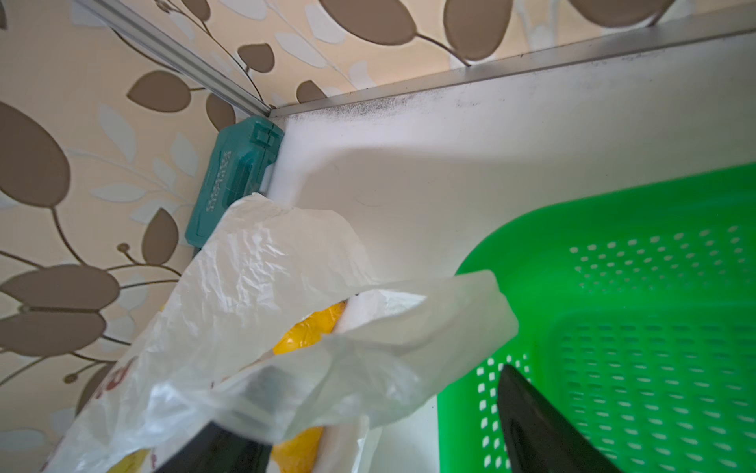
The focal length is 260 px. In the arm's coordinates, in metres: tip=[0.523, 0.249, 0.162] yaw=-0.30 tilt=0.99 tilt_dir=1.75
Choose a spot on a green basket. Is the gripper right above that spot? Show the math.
Green basket: pixel (670, 388)
Where the gripper would land: (492, 363)
Offset right in the picture: about 0.097 m
Offset up in the picture: about -0.008 m
Picture right, in the arm's axes = (cos(yaw), sin(yaw)) = (cos(-0.30), sin(-0.30)) = (0.955, -0.296)
Picture up, in the arm's axes = (-sin(yaw), cos(yaw)) = (0.296, 0.955)
Move = offset right * picture right + offset up * picture up = 0.097 * (0.955, -0.296) + (-0.008) * (0.296, 0.955) = (0.090, -0.036) m
New position = tip + move = (0.523, 0.249) + (0.090, -0.036) = (0.613, 0.213) m
Length of the move = sqrt(0.090^2 + (-0.036)^2) = 0.097 m
Lined up (within 0.02 m)? 0.097 >= 0.02, so no
